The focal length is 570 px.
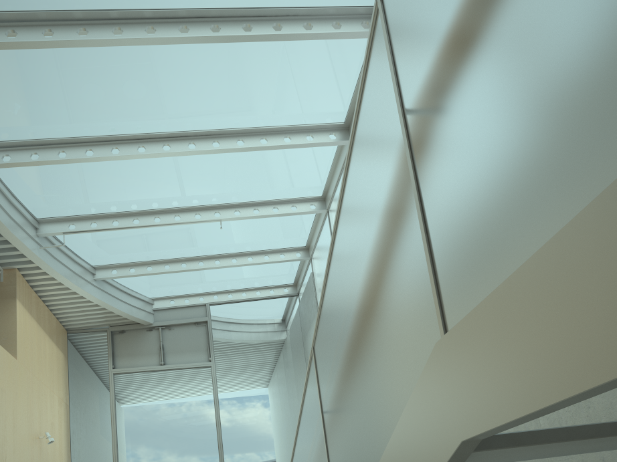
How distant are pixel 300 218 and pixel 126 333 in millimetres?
4433

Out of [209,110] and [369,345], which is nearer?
[369,345]

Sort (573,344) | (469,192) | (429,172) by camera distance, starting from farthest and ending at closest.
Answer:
(429,172)
(469,192)
(573,344)

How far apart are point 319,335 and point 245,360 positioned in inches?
359

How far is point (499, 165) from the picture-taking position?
3.63 feet

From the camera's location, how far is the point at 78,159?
23.7 ft

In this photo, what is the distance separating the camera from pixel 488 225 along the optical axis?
1136 millimetres

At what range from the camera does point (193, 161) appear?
807 centimetres

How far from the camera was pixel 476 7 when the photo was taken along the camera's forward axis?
1222mm

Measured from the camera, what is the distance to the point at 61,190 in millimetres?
8062

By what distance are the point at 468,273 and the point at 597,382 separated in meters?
0.46

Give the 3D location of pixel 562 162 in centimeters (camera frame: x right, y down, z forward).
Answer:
(39, -10, 92)

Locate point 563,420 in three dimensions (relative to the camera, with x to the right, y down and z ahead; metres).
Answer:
(1.54, 1.10, 3.24)

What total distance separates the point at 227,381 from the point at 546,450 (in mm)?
10251

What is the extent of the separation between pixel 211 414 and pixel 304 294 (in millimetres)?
3054

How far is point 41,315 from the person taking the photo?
9.56 metres

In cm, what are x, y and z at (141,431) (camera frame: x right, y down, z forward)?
(-325, 377, 1045)

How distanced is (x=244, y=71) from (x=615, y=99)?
6.34 metres

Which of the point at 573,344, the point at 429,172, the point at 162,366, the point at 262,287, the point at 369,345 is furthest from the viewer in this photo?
the point at 262,287

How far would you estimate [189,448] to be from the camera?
1041cm

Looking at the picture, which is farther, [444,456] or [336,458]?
[336,458]

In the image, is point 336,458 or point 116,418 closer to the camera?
point 336,458

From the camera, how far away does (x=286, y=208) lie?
936 cm
